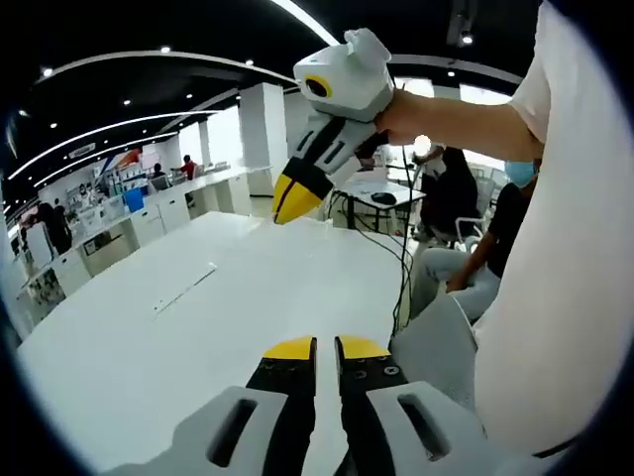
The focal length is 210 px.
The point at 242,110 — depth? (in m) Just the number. 3.83
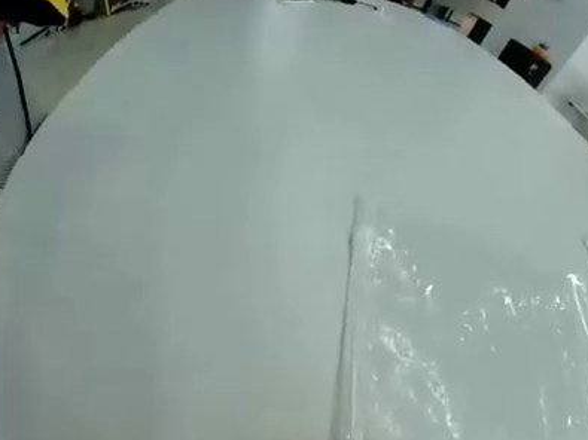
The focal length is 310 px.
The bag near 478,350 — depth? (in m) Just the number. 0.14
